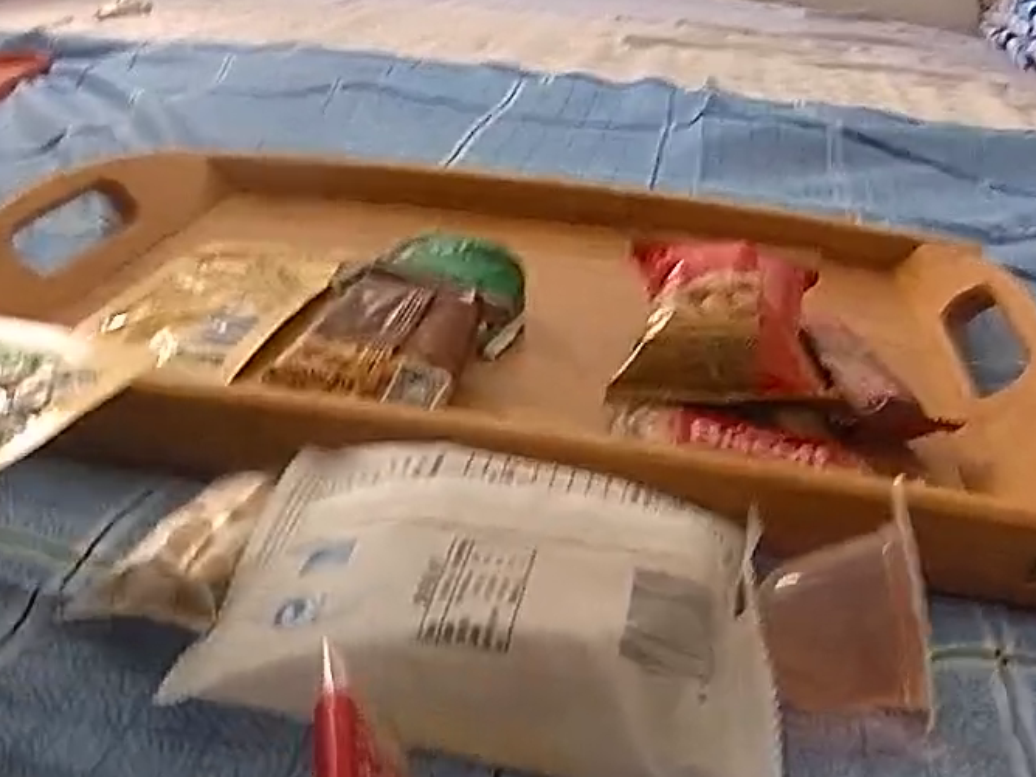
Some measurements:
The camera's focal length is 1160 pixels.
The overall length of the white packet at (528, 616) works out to 11.0 centimeters.
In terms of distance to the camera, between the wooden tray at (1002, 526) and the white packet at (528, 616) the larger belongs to the wooden tray.
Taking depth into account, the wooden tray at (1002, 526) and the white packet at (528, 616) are 12.6 centimeters apart.
